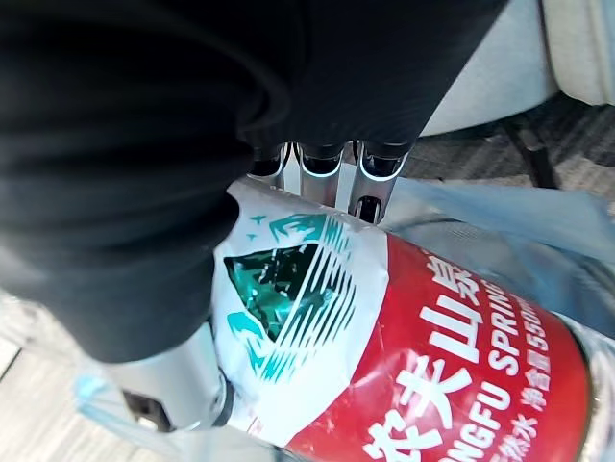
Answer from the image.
Tell me how far into the scene point 204,267 sits, measured from the camera. Measure in meters.
approximately 0.069 metres
Is the distance from the camera to point 375,273 greater than the distance to point 335,122? True or false?
true
Quick sanity check: the red-and-white label at 412,357 more than 0.1 metres out from the camera? True or false?
false
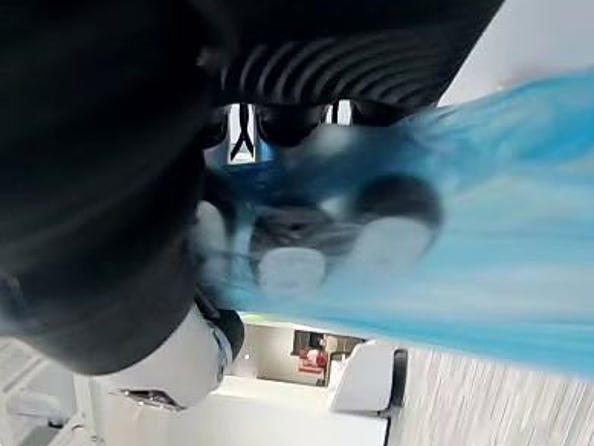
Tell me how far into the scene point 364,329 sits, measured from the camera. Measure in meters.
approximately 0.101 metres
Is the distance from the camera to point 574,437 greater than the distance to point 283,261? True or false?
true
Quick sanity check: point 136,162 more than 0.11 metres out from the camera? True or false?
false
